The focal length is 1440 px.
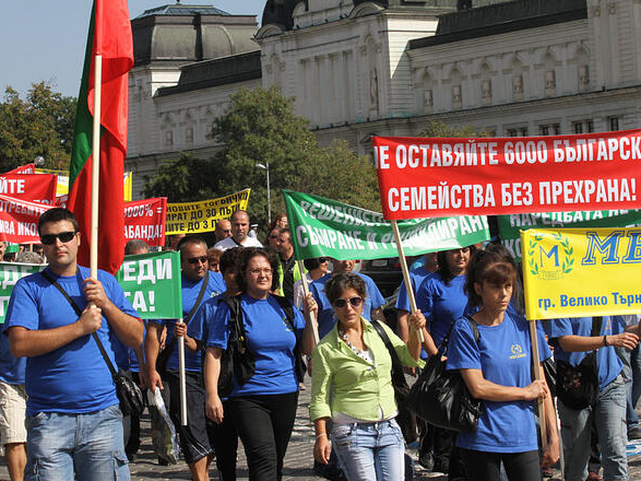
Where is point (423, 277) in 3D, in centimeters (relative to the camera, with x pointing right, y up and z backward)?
(72, -26, -1016)

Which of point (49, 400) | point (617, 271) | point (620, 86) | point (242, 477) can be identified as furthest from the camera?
point (620, 86)

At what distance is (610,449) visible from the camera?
28.2 ft

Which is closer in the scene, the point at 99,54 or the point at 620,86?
the point at 99,54

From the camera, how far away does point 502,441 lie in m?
6.67

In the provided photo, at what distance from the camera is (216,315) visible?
8079 mm

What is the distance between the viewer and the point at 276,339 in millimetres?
8008

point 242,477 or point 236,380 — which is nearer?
point 236,380

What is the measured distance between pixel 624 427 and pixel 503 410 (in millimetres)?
2330

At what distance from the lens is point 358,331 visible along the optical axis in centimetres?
755

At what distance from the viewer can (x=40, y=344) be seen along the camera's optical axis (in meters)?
6.40

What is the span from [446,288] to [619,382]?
1388 millimetres

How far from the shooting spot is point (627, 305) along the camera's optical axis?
7.76 metres

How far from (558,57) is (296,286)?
65.0 metres

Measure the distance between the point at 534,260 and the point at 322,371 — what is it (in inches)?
49.7

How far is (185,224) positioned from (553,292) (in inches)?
492

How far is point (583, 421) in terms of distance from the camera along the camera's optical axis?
28.7ft

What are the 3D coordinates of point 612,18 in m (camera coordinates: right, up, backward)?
(14.33, 10.92, -70.92)

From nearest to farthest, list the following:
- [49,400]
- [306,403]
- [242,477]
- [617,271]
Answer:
1. [49,400]
2. [617,271]
3. [242,477]
4. [306,403]

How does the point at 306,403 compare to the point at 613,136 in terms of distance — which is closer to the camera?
the point at 613,136

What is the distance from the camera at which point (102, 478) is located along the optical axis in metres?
6.58

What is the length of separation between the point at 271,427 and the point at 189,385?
195cm

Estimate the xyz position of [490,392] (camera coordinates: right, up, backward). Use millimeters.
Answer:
(786, -703, -6663)
